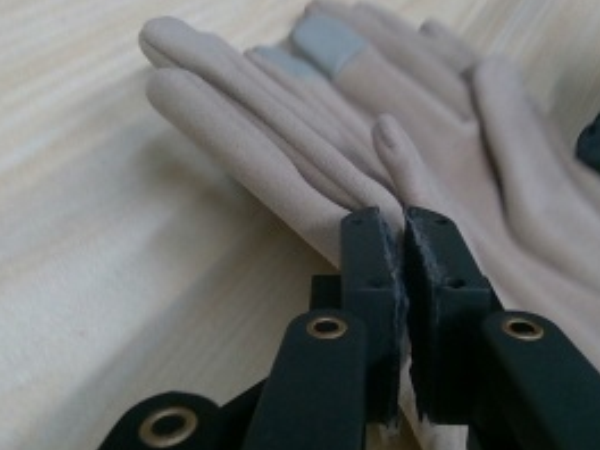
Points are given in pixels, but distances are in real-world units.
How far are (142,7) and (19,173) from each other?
83 millimetres

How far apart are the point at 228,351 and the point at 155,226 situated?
44 millimetres

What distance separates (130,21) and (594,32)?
264mm

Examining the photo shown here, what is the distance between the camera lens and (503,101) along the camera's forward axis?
197mm

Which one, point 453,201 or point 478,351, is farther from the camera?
point 453,201

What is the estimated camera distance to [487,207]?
183mm

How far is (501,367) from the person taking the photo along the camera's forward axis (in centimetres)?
6.2

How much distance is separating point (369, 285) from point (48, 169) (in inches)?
4.57

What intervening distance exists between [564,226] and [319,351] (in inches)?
5.94

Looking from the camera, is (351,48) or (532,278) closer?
(532,278)

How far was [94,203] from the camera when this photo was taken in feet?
0.498

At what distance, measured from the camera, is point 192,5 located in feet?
0.663

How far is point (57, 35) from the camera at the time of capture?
0.582 ft

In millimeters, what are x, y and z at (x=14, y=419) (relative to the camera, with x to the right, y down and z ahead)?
(-66, 45, 122)

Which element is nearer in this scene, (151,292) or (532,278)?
(151,292)

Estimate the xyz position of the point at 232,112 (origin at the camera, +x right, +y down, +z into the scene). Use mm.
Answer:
(-18, -32, 140)

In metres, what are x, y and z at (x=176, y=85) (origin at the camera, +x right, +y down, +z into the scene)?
(-0.033, -0.038, 0.136)

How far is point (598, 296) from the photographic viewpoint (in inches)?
6.87

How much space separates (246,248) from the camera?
0.157 metres

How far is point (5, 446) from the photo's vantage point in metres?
0.120

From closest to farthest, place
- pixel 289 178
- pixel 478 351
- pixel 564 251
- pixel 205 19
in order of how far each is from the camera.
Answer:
pixel 478 351 → pixel 289 178 → pixel 564 251 → pixel 205 19

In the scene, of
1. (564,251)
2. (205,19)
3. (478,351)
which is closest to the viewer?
(478,351)

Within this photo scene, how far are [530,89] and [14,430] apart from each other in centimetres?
24.5
